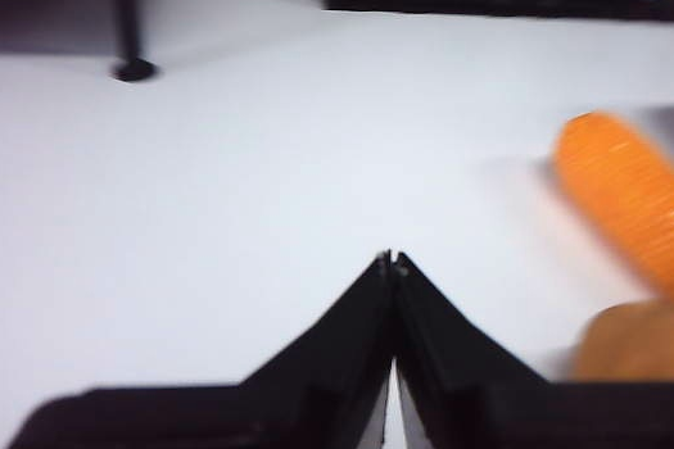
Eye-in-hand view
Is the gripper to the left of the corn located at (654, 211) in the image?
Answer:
yes
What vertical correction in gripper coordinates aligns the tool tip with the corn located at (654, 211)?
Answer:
down by 0.053 m
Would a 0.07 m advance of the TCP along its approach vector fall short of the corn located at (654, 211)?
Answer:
yes
